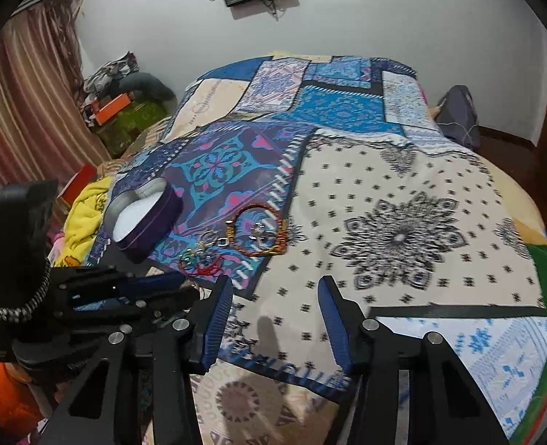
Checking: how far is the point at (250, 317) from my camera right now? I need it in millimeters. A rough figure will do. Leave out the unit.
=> 154
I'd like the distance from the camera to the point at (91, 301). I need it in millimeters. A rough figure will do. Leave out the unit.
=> 126
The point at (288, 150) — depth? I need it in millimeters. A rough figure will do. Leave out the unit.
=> 248
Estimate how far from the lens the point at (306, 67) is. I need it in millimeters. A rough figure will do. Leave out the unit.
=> 571
